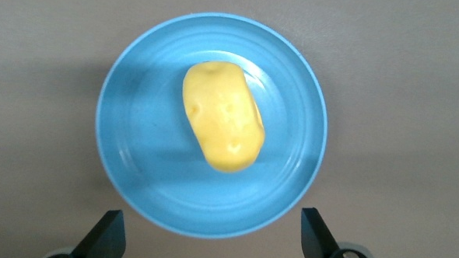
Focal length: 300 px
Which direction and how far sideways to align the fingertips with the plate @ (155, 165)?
2.3 inches to the left
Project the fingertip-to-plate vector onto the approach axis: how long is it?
4.3 inches
